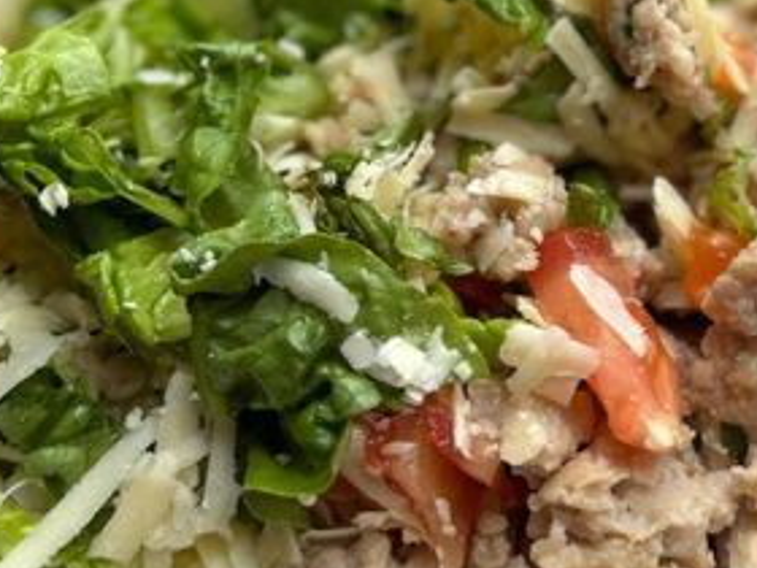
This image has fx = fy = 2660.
**Question:** Please compute the straight-line distance between the spot at (x=317, y=499) and the diced tomato at (x=612, y=336).
**Answer:** ~4.7 cm.

**Question:** Please compute the straight-line distance between the spot at (x=509, y=304) and the spot at (x=698, y=396).
**Answer:** ~3.0 cm.

**Question:** What's the depth of the diced tomato at (x=612, y=336) in this frame?
**Answer:** ~37.1 cm.

**Question:** What's the range from the camera to the spot at (x=698, y=396)?
**Answer:** ~37.9 cm.

